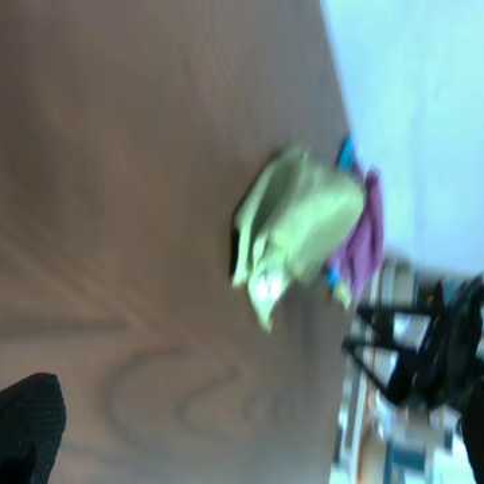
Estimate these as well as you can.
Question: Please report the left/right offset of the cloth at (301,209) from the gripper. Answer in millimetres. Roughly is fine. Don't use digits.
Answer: Right by forty millimetres

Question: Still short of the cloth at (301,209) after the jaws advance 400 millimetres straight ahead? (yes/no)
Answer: No

